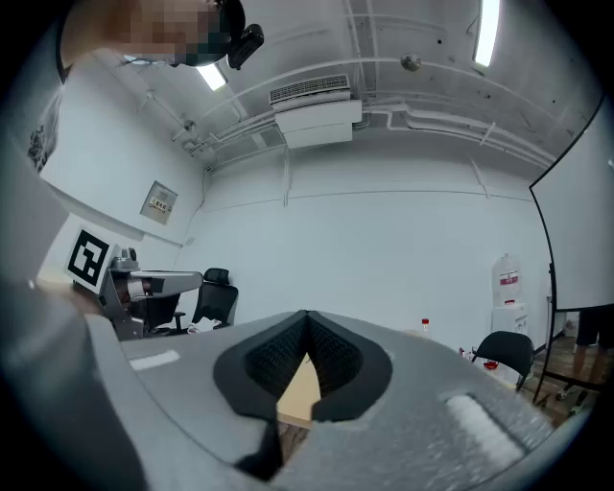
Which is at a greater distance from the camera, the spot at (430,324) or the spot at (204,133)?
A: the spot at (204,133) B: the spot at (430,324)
A
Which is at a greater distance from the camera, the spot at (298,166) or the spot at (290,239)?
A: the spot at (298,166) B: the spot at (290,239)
A
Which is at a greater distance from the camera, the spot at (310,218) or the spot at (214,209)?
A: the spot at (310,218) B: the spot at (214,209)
B
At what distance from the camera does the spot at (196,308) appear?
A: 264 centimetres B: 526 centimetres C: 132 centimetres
C
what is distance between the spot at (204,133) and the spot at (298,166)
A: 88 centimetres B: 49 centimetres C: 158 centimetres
C
